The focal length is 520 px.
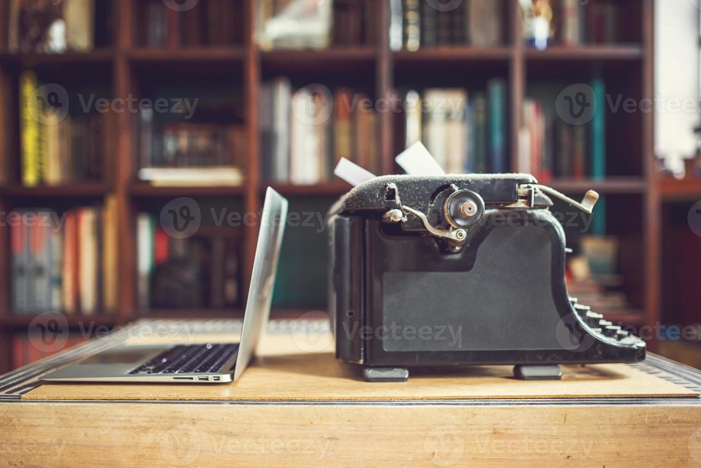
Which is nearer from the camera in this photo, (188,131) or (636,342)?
(636,342)

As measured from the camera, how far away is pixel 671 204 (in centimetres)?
221

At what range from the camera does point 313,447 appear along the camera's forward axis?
0.65m

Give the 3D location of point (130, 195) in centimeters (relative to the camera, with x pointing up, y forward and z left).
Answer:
(13, 183, 77)

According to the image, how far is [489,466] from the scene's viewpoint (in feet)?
2.13

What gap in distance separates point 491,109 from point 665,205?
3.18ft

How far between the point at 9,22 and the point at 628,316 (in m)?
2.39

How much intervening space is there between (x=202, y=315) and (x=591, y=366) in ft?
4.35

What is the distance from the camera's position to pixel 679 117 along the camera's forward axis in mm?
2790

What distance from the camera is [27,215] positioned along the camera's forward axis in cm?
186

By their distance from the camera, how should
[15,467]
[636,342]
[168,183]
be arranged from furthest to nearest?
1. [168,183]
2. [636,342]
3. [15,467]

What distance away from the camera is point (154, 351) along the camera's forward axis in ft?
3.13

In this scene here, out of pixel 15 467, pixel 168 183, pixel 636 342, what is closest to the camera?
pixel 15 467

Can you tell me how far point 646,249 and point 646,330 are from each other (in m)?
0.28

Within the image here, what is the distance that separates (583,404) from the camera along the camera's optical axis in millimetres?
659

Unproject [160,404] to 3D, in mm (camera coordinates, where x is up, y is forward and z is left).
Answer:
(-216, 661, 241)

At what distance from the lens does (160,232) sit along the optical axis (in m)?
1.95

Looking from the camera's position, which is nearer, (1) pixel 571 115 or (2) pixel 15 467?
(2) pixel 15 467

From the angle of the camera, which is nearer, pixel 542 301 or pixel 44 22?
pixel 542 301

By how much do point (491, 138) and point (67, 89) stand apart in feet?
5.51

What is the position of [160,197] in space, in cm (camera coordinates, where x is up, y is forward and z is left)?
(14, 209, 76)

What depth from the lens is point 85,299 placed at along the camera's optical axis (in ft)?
6.08

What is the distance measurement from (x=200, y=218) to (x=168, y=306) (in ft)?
1.29
